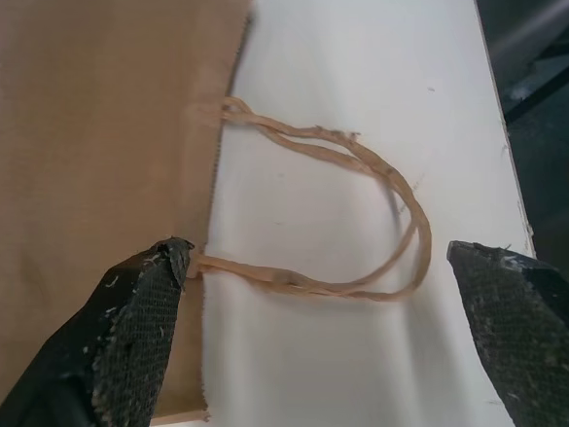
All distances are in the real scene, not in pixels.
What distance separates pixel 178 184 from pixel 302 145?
0.054 m

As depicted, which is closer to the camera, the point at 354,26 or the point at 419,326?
the point at 419,326

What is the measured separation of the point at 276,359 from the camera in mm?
141

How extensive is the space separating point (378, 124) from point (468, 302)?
92mm

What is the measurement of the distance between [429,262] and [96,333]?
0.117 metres

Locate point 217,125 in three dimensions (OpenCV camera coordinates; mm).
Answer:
(-29, -38, 167)

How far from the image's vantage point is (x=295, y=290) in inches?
5.81

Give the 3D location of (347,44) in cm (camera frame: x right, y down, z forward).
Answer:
(2.9, -7.7, 17.7)

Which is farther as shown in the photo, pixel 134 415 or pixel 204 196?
pixel 204 196

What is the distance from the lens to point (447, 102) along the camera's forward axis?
16.2 centimetres

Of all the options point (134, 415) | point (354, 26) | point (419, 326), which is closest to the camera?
point (134, 415)

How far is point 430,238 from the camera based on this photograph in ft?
0.478

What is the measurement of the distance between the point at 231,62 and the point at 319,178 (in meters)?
0.067

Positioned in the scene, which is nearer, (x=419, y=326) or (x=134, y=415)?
(x=134, y=415)

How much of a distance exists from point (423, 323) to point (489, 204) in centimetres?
5.3

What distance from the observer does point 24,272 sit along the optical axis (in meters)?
0.124

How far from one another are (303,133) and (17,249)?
113mm

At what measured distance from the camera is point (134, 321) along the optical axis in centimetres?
7.0

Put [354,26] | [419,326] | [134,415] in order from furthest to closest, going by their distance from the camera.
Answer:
1. [354,26]
2. [419,326]
3. [134,415]

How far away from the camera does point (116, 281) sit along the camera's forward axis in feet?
0.243

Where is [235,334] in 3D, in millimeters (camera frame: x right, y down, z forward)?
(-18, 46, 146)

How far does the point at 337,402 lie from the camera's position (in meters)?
0.135

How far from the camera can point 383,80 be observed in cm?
16.9
